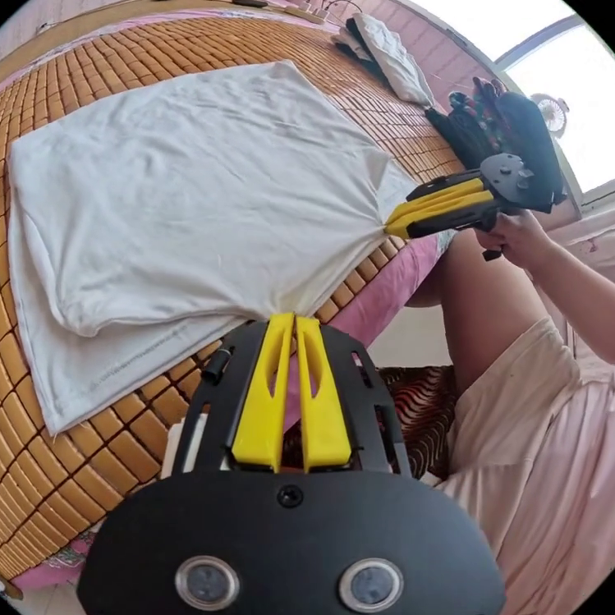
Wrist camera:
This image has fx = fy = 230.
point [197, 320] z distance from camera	15.5 cm.
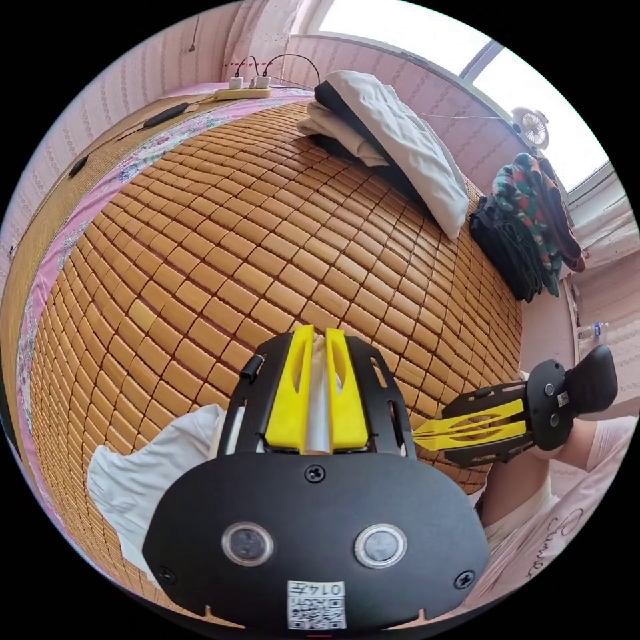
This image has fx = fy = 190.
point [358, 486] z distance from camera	4.2 cm.
